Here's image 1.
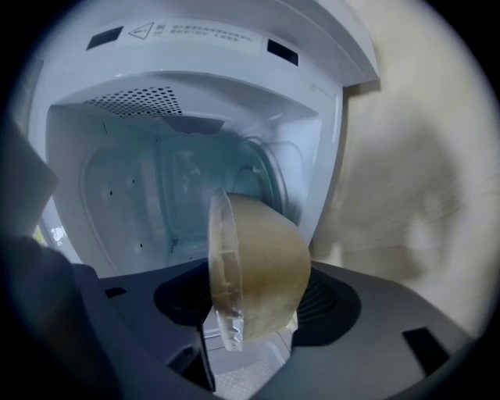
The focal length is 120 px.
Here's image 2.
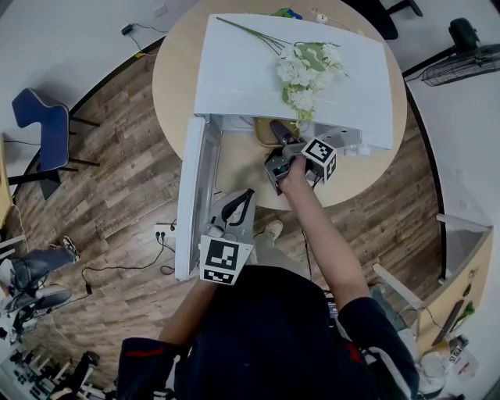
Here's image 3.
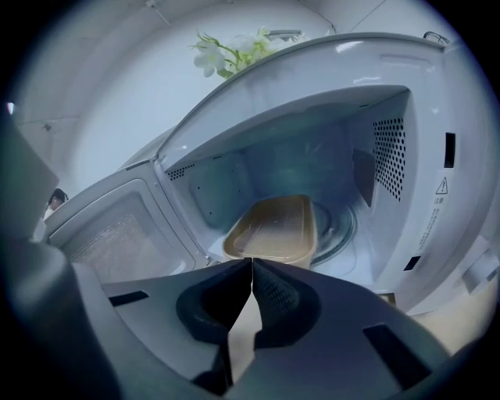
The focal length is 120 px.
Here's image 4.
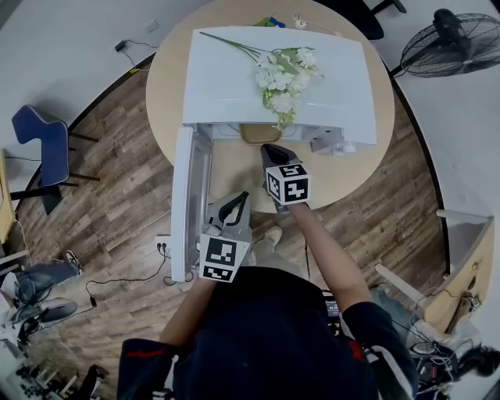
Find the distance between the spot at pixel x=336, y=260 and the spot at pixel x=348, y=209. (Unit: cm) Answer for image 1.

6.7

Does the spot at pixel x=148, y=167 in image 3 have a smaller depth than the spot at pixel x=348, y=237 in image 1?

No

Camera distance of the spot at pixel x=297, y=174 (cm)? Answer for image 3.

32.0

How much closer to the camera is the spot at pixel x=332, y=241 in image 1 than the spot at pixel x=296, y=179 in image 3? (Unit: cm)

21.0

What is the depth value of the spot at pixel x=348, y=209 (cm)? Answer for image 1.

10.1

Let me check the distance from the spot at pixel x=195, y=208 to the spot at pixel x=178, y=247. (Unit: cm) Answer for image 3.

8.6

